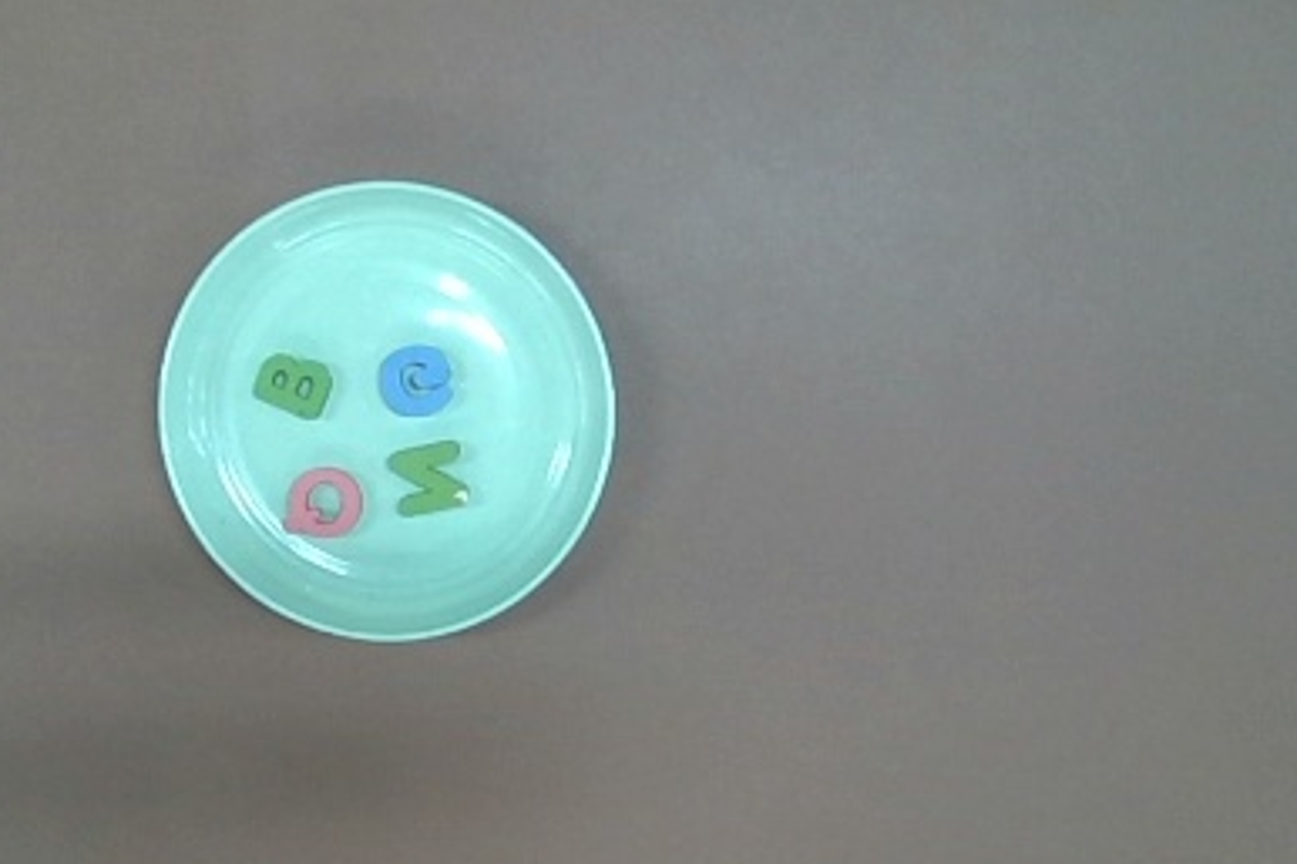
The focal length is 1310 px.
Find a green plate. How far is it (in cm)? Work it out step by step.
Pixel: (384, 391)
Endpoints: (386, 183), (386, 640)
Size in pixels = 640 − 183 = 457 px
Real size ≈ 19.9 cm
Depth = focal length × real size / size in pixels = 1310 × 19.9 / 457 = 57.0 cm
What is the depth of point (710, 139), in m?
0.566
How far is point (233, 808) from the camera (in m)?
0.622
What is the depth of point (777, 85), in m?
0.562
